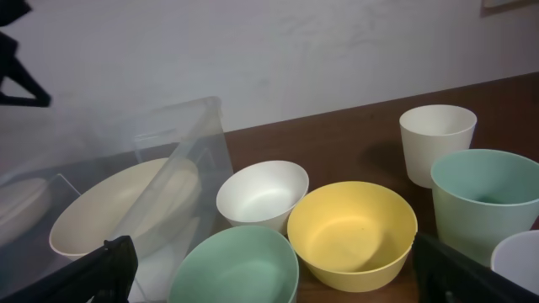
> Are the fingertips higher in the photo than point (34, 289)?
Yes
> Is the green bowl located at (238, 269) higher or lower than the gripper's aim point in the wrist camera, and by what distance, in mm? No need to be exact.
Down 170 mm
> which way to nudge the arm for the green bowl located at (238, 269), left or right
Left
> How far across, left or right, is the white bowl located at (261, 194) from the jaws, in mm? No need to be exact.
Left 10 mm
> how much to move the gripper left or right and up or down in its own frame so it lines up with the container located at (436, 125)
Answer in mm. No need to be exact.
Right 213 mm, then down 43 mm
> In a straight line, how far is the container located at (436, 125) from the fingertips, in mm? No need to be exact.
336 mm
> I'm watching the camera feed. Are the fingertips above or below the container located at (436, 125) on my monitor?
Below
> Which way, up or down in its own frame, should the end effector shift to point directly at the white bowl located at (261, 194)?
Down
